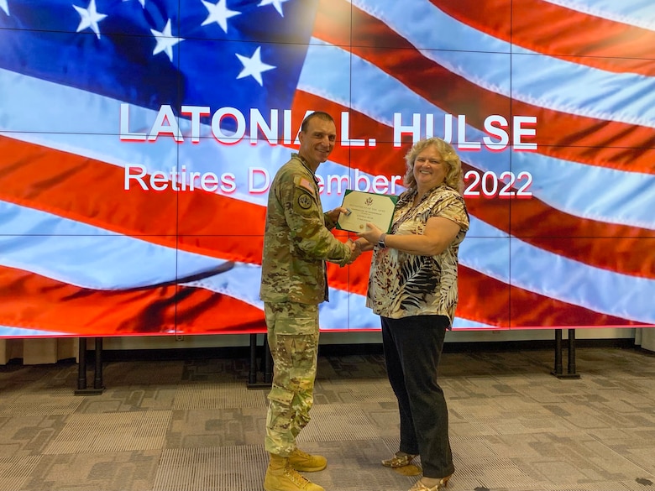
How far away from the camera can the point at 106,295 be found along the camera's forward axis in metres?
3.20

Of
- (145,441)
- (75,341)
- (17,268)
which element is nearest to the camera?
(145,441)

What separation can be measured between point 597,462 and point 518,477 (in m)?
0.43

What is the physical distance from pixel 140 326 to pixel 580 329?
367cm

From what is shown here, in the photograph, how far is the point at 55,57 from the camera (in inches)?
121

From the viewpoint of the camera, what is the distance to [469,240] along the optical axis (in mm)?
3484

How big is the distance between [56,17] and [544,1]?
3.06 m

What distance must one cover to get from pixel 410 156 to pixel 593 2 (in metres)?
2.34

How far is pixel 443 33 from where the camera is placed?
3395 millimetres

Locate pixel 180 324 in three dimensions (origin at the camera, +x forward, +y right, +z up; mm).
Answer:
(3270, -910, -490)

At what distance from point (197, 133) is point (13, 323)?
1.58 meters

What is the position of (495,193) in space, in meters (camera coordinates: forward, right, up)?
(3.48, 1.11, 0.34)

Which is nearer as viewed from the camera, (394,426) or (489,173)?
(394,426)

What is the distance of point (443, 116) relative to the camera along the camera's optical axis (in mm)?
3412

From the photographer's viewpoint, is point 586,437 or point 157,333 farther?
point 157,333

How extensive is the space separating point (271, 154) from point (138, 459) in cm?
185

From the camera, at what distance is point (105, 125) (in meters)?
3.13

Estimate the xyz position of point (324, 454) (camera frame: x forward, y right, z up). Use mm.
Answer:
(2494, -14, -991)

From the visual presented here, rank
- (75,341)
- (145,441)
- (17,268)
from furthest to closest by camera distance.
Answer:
1. (75,341)
2. (17,268)
3. (145,441)

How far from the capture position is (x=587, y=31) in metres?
3.52

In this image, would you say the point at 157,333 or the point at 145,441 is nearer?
the point at 145,441

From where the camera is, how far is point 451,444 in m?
2.61

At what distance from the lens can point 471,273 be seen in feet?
11.5
